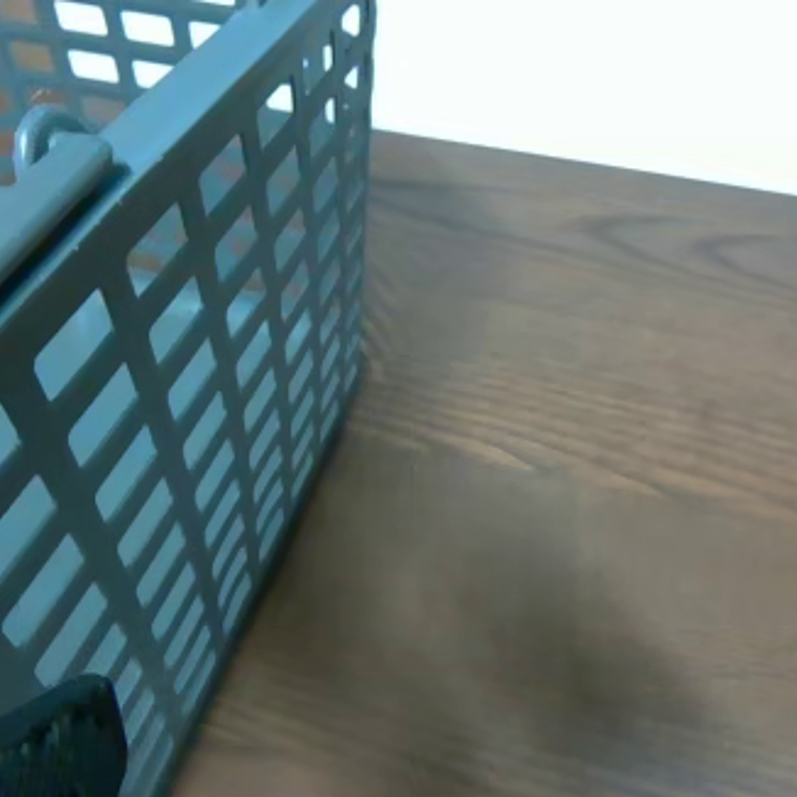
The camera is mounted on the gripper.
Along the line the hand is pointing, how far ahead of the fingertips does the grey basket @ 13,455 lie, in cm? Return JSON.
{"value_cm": 6.7}
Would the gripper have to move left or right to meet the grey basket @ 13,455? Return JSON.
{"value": "left"}
